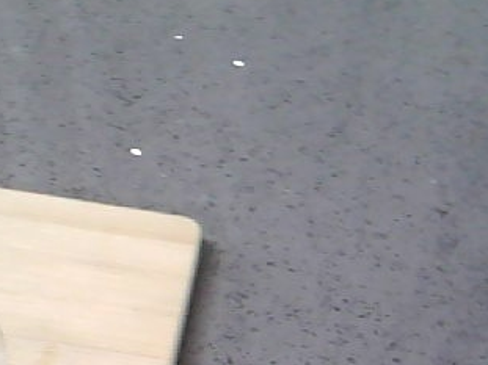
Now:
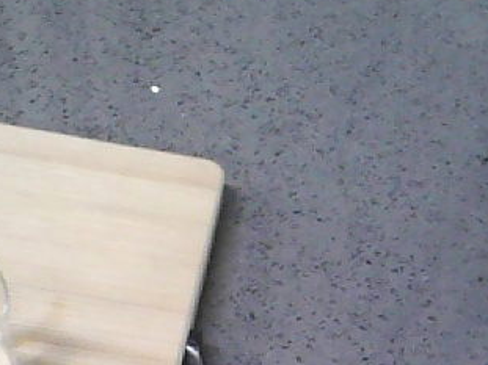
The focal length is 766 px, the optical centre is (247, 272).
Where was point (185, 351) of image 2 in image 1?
out of view
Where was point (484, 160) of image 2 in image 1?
[442, 213]
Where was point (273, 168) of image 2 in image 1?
[248, 223]
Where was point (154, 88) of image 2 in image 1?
[135, 151]
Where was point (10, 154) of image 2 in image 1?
[2, 215]
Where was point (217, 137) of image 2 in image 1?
[195, 195]
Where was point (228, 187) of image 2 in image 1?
[205, 241]
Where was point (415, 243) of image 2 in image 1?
[380, 290]
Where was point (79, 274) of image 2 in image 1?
[67, 325]
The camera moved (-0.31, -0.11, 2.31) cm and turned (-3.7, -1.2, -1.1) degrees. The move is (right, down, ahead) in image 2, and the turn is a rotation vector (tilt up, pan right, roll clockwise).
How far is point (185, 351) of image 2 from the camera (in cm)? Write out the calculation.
In image 1: out of view, so can't triangulate
Depth by eye ~ 25.7 cm
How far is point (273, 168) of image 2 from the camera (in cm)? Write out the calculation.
In image 1: (248, 223)
Lens distortion: small
With the camera's turn undone = (248, 223) rotated by (3.7, 1.2, 1.1) degrees = (266, 173)
Shift in x = 266 - 273 = -7 px, too small to triangulate
Depth by eye ~ 33.8 cm
